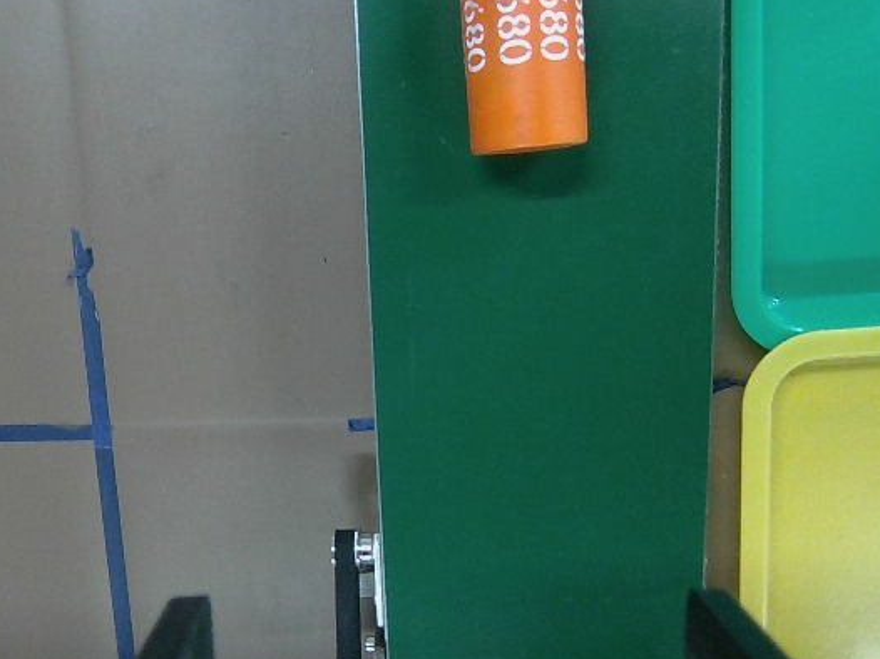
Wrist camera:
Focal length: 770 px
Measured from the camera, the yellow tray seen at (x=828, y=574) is 42.6 cm away.
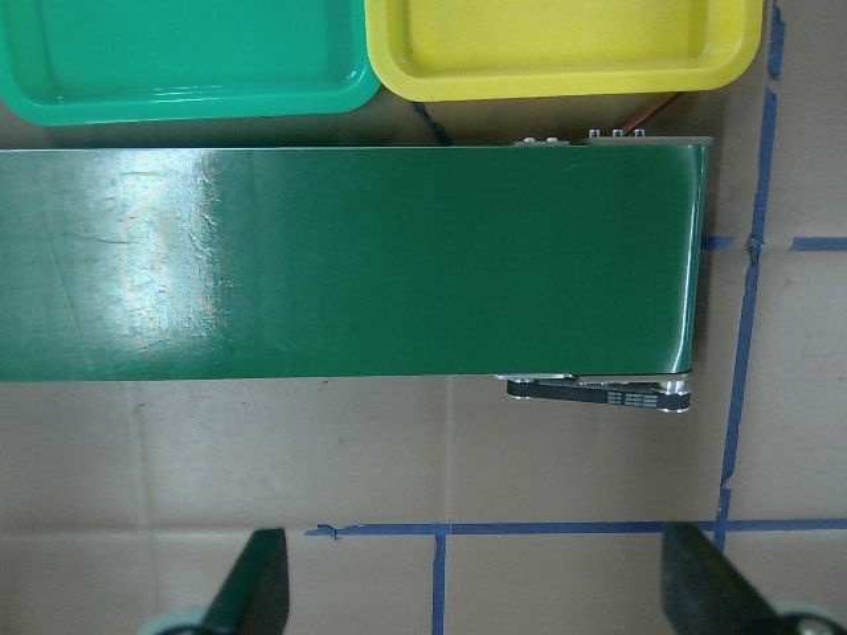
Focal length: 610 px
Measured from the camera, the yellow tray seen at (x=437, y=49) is 42.7 cm away.
